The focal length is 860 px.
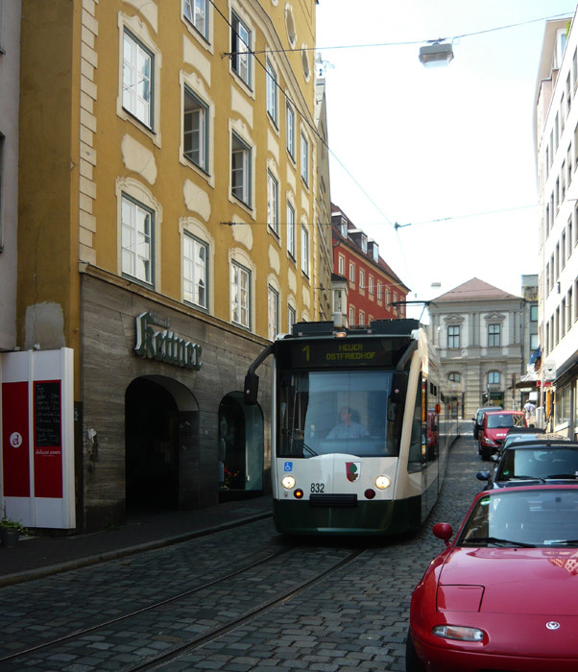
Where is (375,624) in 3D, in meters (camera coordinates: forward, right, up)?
(7.30, 0.74, -2.45)

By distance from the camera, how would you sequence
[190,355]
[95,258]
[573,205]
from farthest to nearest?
[573,205] > [190,355] > [95,258]

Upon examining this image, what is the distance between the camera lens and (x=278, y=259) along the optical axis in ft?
86.3

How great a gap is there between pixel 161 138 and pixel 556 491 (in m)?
12.6

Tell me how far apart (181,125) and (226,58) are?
395 centimetres

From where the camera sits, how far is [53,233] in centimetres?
1366

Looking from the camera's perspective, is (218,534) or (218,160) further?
(218,160)

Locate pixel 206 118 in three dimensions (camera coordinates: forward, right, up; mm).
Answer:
(20078, -1920, 5087)

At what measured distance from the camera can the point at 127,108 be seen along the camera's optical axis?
15781 millimetres

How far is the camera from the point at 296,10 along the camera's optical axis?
3152 centimetres

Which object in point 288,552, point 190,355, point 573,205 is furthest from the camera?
point 573,205

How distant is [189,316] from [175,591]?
30.7 feet

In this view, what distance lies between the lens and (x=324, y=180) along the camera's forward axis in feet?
141

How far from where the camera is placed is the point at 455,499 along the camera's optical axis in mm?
18984

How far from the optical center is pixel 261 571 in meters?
10.3

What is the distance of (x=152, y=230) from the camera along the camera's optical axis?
1672 cm

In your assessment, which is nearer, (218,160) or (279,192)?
(218,160)

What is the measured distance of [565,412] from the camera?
1606 inches

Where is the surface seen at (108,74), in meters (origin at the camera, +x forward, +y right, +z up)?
(14.99, -3.14, 4.57)

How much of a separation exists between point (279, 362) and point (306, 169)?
68.9 feet

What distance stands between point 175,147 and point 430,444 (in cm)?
810

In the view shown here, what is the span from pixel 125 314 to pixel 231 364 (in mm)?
5946

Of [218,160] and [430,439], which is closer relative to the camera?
[430,439]
